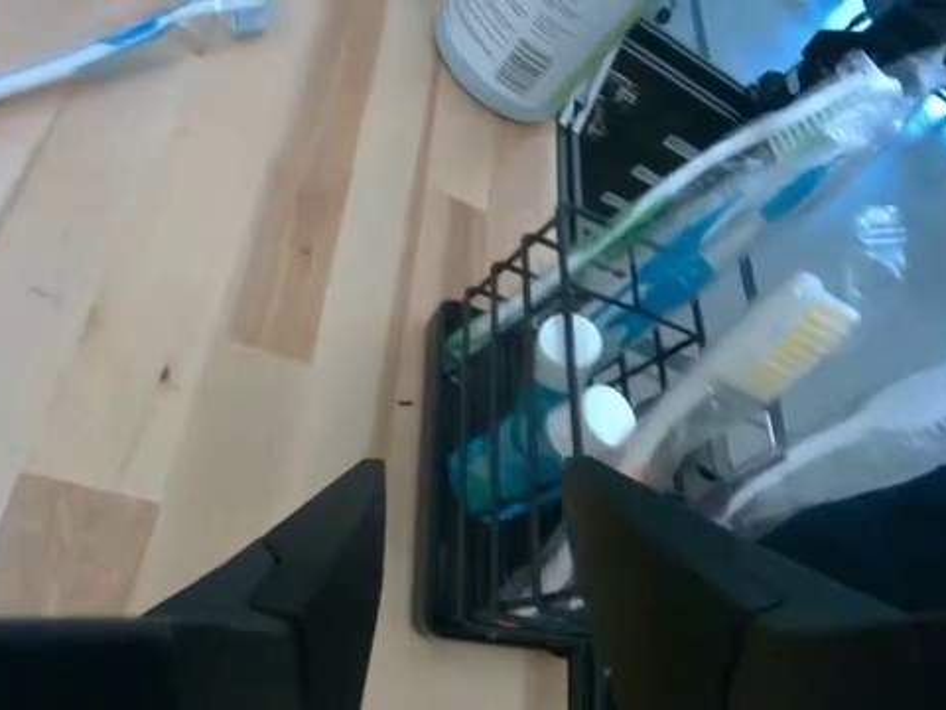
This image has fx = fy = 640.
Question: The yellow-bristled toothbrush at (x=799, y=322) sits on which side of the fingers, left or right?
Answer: right

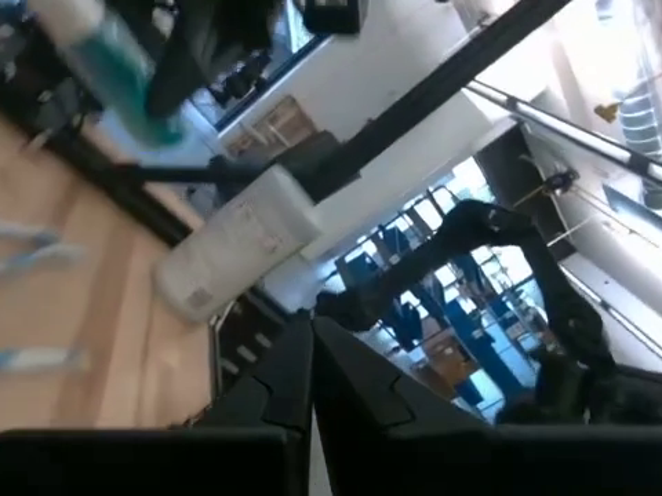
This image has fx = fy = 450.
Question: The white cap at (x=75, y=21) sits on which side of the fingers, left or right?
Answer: left

